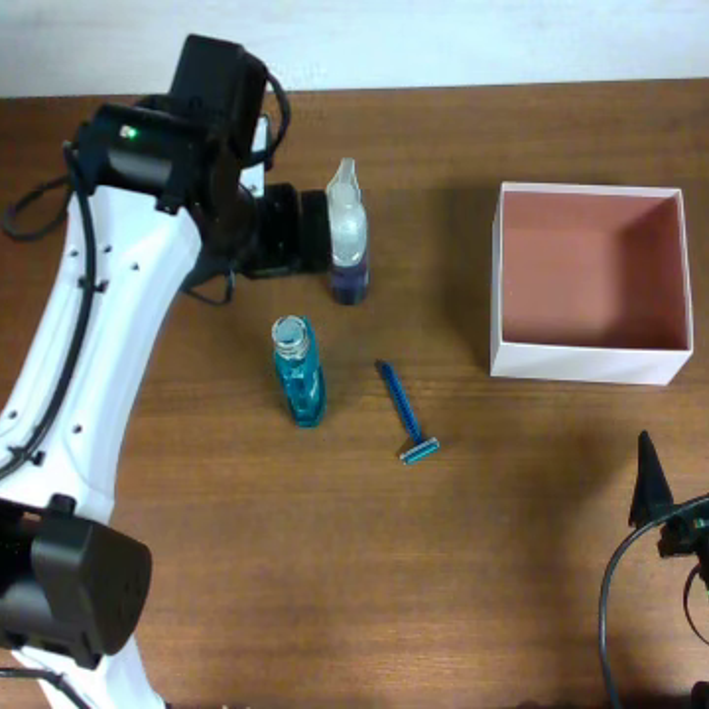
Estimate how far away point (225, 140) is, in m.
0.538
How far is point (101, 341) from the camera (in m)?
0.466
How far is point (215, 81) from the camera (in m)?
0.569
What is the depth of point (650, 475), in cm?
72.3
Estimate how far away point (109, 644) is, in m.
0.483
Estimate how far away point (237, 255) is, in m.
0.654
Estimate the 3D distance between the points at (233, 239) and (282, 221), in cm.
6.4
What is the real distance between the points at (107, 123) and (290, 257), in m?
0.196
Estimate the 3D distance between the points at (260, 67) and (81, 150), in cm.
15.3
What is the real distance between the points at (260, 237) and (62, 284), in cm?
21.0
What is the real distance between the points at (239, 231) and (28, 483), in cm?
24.9
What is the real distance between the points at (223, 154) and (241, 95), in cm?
8.6
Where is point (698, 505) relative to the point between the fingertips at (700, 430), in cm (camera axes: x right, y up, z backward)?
-2.5, -5.3, 6.7
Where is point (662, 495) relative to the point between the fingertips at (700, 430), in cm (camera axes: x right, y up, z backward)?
-5.1, -4.6, 6.3
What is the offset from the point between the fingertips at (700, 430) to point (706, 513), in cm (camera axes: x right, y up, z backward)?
-2.0, -5.8, 7.1
